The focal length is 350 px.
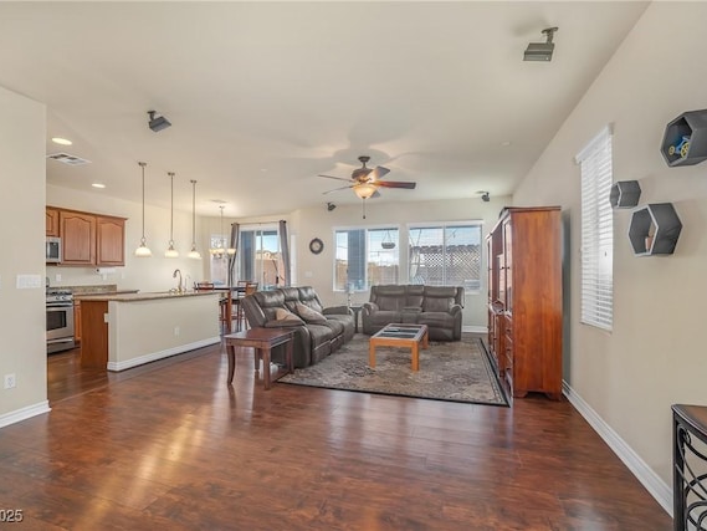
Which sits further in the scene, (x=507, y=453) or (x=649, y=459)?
(x=507, y=453)

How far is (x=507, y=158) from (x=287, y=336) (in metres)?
3.73

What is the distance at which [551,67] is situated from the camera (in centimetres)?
266

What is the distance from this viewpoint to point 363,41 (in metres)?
2.35

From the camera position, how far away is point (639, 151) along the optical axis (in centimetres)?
220

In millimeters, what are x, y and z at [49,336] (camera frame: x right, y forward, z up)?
(-4709, 5359, -1097)

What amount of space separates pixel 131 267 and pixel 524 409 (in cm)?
773

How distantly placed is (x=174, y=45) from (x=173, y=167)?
10.1ft

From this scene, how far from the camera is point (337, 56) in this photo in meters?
2.51

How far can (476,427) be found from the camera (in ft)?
9.32

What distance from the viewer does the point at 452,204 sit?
753cm

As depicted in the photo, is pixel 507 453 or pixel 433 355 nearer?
pixel 507 453

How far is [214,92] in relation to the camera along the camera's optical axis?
9.80ft

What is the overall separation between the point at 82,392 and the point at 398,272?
5.84 meters

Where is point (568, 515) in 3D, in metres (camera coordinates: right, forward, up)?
(1.12, 1.83, -1.30)

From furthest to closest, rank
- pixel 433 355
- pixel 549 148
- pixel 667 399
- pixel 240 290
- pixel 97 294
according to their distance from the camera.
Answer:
pixel 240 290 → pixel 97 294 → pixel 433 355 → pixel 549 148 → pixel 667 399

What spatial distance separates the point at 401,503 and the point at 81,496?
181cm

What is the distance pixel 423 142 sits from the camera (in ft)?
13.6

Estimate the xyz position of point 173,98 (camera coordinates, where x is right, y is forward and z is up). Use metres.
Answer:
(-1.60, 3.08, 1.47)

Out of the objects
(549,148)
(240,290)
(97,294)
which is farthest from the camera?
(240,290)

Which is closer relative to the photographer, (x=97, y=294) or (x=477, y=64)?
(x=477, y=64)

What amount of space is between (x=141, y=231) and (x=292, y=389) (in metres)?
6.00

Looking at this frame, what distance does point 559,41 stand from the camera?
2362 millimetres
